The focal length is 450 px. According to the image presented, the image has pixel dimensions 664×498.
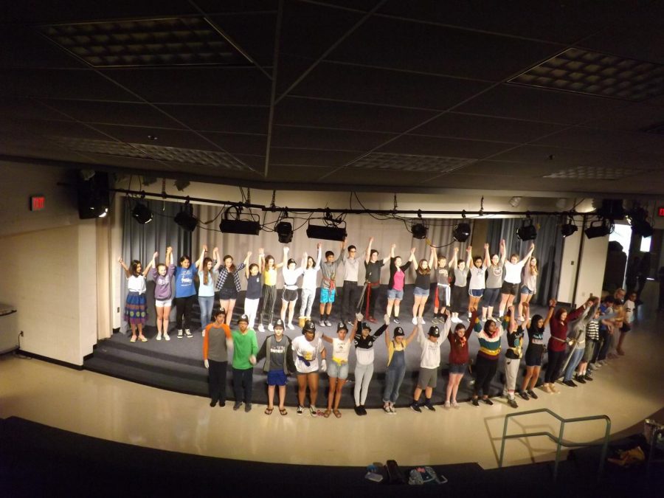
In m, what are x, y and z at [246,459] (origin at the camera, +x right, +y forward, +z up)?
(-0.91, 4.75, -2.22)

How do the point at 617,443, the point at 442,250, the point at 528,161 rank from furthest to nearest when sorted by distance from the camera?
the point at 442,250
the point at 617,443
the point at 528,161

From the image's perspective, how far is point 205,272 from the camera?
7.19 m

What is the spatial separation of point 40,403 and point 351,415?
3.91 m

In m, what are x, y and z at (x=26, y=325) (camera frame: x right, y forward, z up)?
(-4.73, 6.97, -1.19)

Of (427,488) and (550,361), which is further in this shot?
(550,361)

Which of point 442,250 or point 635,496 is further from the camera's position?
point 442,250

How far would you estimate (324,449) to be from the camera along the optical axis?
196 inches

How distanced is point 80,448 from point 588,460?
5131 millimetres

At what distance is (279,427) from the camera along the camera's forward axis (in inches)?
211

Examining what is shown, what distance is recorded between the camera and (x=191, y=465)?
416cm

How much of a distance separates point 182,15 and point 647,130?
94.6 inches

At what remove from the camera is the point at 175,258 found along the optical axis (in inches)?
313

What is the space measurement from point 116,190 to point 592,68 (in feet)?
20.9

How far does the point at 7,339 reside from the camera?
685cm

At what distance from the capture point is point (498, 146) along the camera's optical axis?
115 inches

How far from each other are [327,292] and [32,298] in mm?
4637

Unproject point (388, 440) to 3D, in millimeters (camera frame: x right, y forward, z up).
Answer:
(657, 5230, -2224)

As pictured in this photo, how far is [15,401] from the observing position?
564cm

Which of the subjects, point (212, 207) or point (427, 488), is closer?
point (427, 488)

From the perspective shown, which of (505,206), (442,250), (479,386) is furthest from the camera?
(442,250)

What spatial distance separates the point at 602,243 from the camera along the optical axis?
957cm

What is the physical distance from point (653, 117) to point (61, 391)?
22.6 ft
